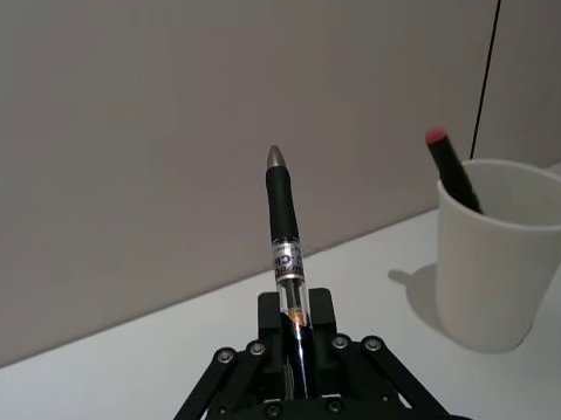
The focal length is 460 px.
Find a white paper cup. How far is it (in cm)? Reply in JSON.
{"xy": [500, 257], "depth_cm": 26.6}
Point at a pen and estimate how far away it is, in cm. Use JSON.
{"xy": [284, 228], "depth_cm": 17.8}
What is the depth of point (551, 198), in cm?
29.7
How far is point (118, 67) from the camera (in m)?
0.29
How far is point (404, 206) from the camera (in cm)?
46.9
